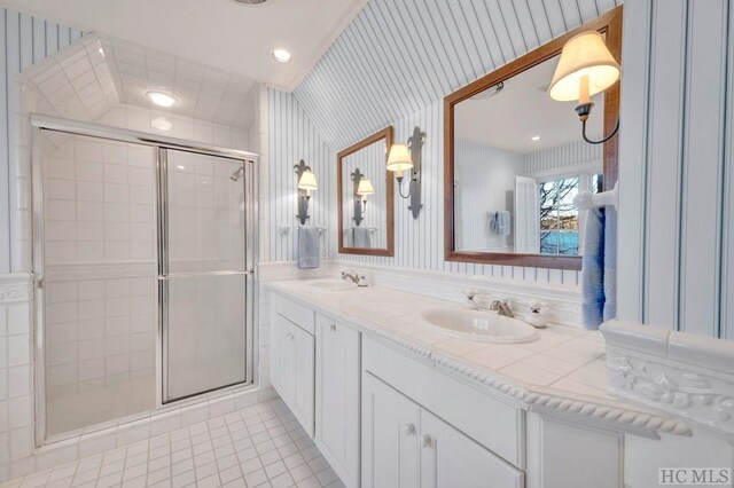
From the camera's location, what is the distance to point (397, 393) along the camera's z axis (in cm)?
98

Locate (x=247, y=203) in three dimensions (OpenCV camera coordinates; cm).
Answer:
(-93, -32, 224)

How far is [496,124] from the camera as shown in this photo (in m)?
1.33

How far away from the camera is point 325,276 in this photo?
247 centimetres

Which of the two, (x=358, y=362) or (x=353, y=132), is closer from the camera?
(x=358, y=362)

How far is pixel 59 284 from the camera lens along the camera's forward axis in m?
2.17

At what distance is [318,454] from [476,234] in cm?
151

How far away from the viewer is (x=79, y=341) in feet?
7.40

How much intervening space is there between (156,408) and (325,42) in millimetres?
2602

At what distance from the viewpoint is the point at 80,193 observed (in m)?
2.25

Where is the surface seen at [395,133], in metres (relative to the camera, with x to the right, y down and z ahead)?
(0.18, -0.71, 1.84)

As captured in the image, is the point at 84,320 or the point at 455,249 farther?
the point at 84,320

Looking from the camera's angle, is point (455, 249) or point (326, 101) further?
point (326, 101)

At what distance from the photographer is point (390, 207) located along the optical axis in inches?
74.7

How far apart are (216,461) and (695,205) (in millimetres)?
2193

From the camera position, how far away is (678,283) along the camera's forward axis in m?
0.52

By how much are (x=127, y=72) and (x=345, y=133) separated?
1.52 meters

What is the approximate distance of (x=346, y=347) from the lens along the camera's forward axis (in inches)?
49.0

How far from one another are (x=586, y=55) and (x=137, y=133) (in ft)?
7.55

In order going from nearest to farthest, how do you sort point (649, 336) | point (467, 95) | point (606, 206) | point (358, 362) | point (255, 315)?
point (649, 336) < point (606, 206) < point (358, 362) < point (467, 95) < point (255, 315)

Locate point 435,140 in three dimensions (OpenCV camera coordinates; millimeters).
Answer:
(371, -565, 1567)

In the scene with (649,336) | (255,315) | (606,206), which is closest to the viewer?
(649,336)

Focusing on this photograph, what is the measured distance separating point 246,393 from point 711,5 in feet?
8.77
